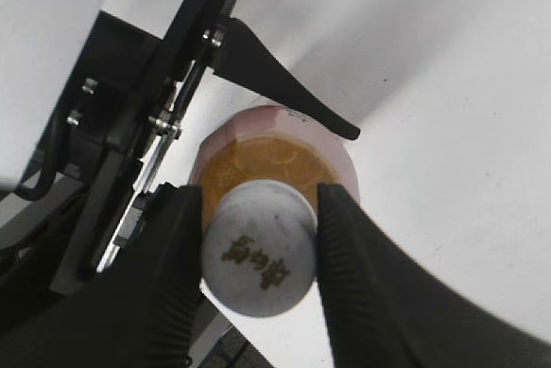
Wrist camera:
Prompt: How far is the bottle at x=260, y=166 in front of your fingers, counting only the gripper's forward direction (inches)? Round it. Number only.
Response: 1

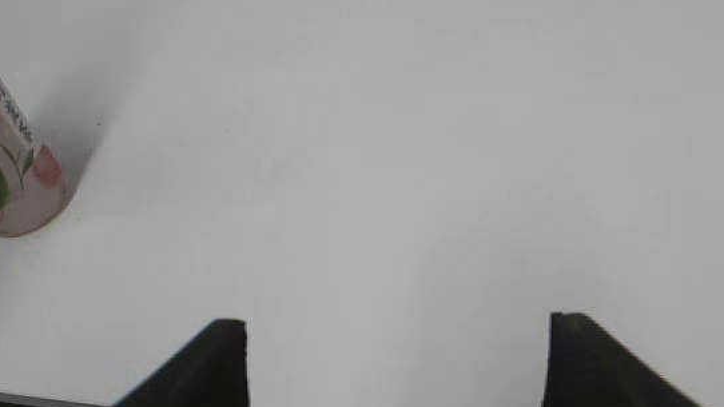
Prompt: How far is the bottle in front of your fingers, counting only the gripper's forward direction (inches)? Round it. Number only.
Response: 11

